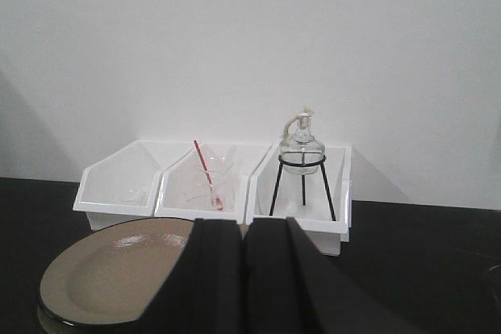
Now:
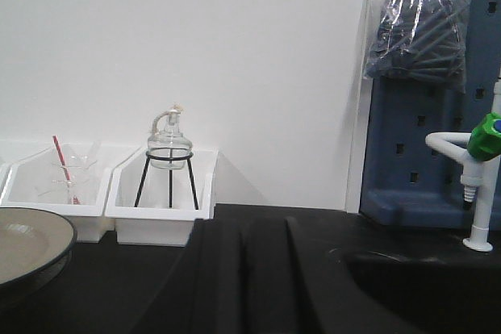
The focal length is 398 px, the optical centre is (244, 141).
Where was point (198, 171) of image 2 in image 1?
[331, 169]
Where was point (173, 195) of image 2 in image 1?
[307, 194]
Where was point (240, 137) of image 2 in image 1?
[377, 132]
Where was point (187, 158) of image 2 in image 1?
[320, 163]
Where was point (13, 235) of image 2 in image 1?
[170, 246]
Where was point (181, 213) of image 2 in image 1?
[316, 224]
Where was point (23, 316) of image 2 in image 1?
hidden
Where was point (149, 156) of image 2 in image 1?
[282, 162]
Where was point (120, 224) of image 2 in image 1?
hidden
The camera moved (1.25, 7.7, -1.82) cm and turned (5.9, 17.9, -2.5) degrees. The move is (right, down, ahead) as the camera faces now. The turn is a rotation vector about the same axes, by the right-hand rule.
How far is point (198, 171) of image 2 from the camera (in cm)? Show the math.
In image 1: (331, 169)
Lens distortion: small
Corrected for the turn = (331, 169) rotated by (-5.9, -17.9, 2.5) degrees = (203, 211)
Parallax in y = 211 − 171 = 40 px
Pixels from centre = 211 − 141 = 70 px
Depth = (focal length × move down − pixels from centre × move ahead) ÷ parallax = (398 × 7.7 − 70 × (-1.82)) ÷ 40 = (3064.6 − (-127.4)) ÷ 40 = 3192 ÷ 40 = 79.8 cm
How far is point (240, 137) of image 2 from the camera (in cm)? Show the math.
In image 1: (377, 132)
Lens distortion: small
Corrected for the turn = (377, 132) rotated by (-5.9, -17.9, 2.5) degrees = (248, 176)
Parallax in y = 176 − 137 = 39 px
Pixels from centre = 176 − 141 = 35 px
Depth = (focal length × move down − pixels from centre × move ahead) ÷ parallax = (398 × 7.7 − 35 × (-1.82)) ÷ 39 = (3064.6 − (-63.7)) ÷ 39 = 3128.3 ÷ 39 = 80.2 cm
